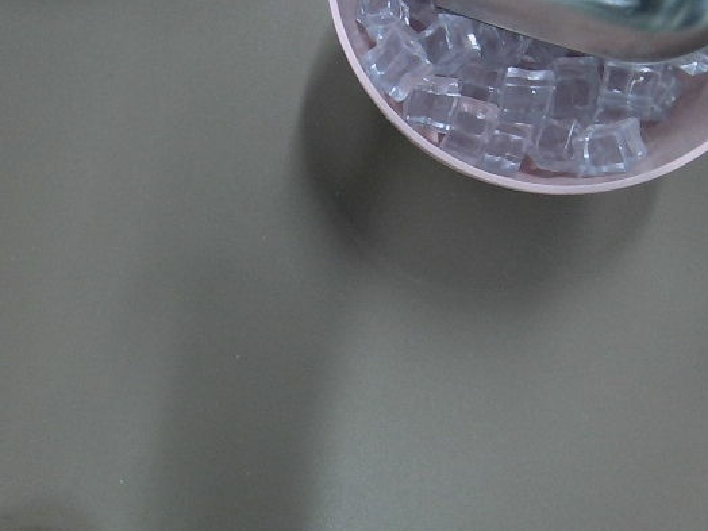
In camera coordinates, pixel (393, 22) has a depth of 284 millimeters.
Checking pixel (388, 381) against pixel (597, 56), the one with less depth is pixel (597, 56).
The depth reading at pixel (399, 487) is 336 millimeters.
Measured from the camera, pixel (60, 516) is 341 millimeters away.
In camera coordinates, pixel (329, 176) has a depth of 342 millimeters.
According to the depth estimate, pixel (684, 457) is 333 millimeters from the camera.
